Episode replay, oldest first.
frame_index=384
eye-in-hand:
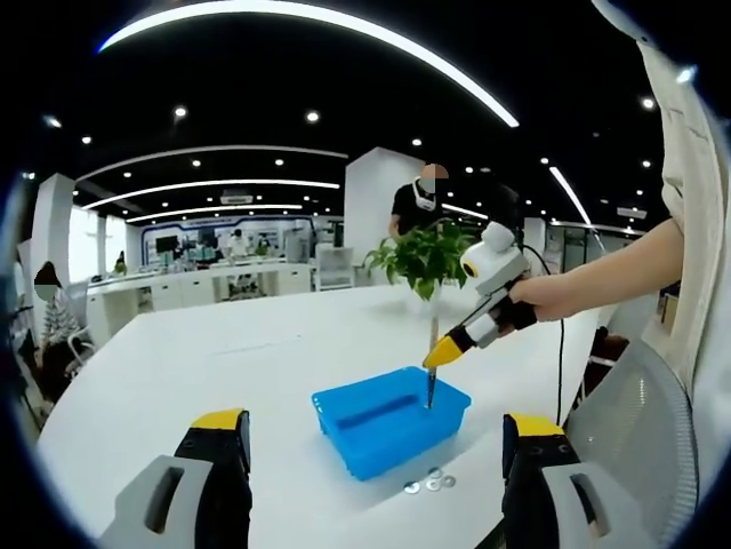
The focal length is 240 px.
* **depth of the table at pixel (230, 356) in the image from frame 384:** 47 cm
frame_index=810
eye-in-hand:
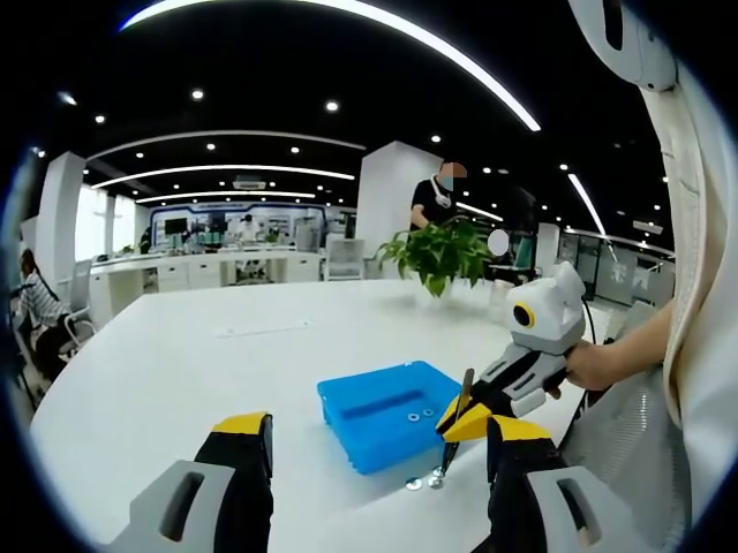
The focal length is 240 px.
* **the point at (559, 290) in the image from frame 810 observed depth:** 18 cm
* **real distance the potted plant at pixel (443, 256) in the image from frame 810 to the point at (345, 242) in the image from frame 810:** 235 cm
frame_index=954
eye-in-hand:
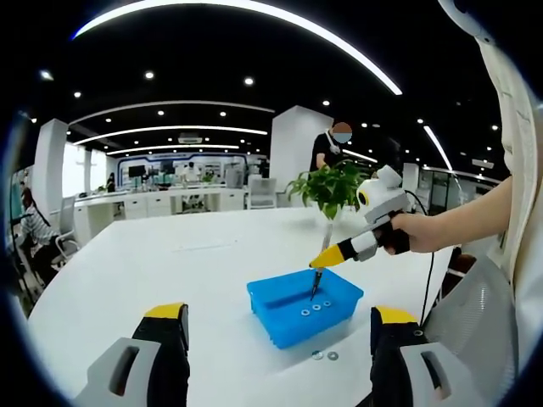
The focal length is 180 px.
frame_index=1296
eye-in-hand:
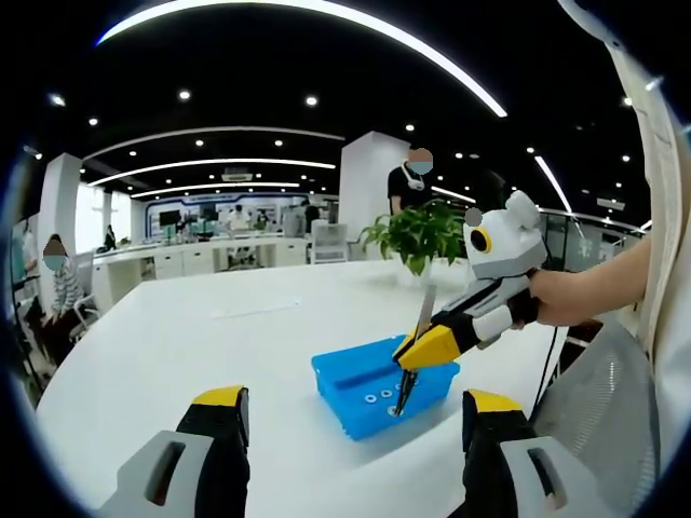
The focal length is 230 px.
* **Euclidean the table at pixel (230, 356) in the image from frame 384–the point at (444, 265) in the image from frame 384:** 67 cm
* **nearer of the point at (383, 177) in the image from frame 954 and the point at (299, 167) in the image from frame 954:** the point at (383, 177) in the image from frame 954
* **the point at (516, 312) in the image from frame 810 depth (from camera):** 21 cm
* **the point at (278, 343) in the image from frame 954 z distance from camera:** 20 cm
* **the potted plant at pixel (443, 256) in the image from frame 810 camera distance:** 73 cm
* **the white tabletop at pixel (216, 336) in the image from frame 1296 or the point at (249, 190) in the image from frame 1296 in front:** the white tabletop at pixel (216, 336) in the image from frame 1296
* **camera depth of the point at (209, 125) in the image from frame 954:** 423 cm
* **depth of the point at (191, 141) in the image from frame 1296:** 268 cm
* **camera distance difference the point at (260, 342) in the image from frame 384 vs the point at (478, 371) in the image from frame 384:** 12 cm
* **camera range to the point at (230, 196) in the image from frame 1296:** 454 cm
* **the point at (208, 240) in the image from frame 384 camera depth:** 425 cm
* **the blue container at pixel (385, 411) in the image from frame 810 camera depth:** 31 cm
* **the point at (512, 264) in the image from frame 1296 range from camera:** 17 cm
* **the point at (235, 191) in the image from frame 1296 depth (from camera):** 464 cm
